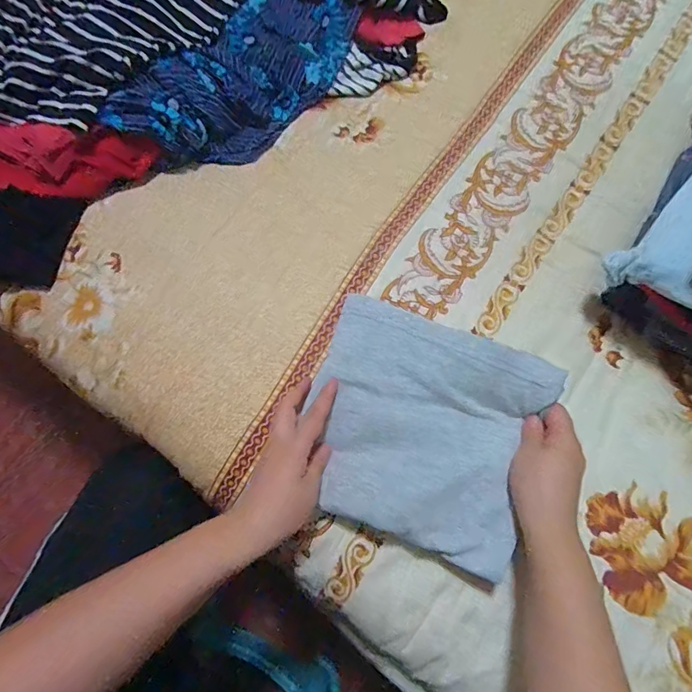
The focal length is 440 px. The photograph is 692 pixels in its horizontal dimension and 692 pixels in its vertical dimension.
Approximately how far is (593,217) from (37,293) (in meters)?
0.63

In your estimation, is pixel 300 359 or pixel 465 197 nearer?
pixel 300 359

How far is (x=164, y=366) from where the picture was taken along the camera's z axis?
451 millimetres

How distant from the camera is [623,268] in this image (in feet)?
1.36

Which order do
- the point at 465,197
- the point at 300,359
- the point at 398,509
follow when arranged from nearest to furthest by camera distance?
the point at 398,509 < the point at 300,359 < the point at 465,197

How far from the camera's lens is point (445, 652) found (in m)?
0.39

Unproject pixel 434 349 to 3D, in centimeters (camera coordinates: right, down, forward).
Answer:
(8.4, 0.3, 41.5)

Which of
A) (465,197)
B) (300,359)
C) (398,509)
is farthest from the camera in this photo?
(465,197)

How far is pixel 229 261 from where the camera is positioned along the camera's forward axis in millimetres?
482

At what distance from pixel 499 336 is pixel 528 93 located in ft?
1.04

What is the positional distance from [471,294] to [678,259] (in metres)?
0.18

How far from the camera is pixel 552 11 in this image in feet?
1.86

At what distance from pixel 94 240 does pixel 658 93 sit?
0.70m

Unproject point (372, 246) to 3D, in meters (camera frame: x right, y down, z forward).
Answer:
(0.030, -0.110, 0.483)

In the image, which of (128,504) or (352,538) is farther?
(128,504)

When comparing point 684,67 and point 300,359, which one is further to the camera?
point 684,67

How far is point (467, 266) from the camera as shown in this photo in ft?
1.57

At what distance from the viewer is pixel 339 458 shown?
0.40 metres

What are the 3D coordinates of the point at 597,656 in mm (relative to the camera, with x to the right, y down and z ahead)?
(169, 209, 294)

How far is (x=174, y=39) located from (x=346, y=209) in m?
0.29

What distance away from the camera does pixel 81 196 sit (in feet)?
1.62

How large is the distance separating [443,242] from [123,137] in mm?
369

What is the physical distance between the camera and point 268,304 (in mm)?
466
